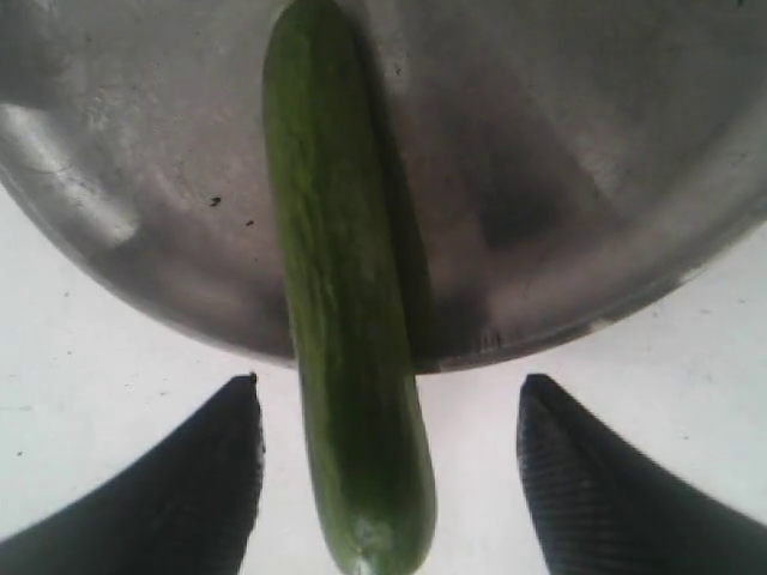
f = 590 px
What's the lateral misalignment of the vegetable at [349, 301] relative to the jaws? Something like 0.4 inches left.
tcp to the vegetable at [349, 301] along the approach axis, how far About 1.5 inches, forward only.
